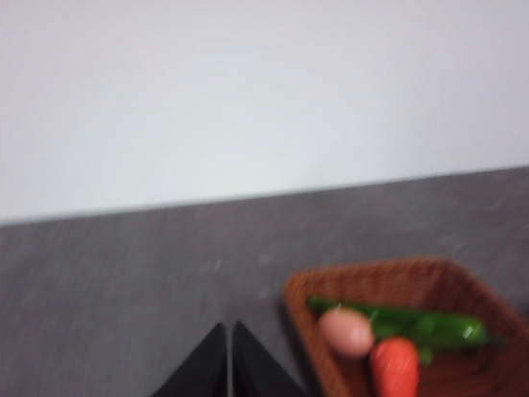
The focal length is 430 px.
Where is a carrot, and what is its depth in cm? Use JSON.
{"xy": [393, 358], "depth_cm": 37.3}
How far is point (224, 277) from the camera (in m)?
0.574
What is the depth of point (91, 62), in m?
0.646
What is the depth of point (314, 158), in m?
0.752
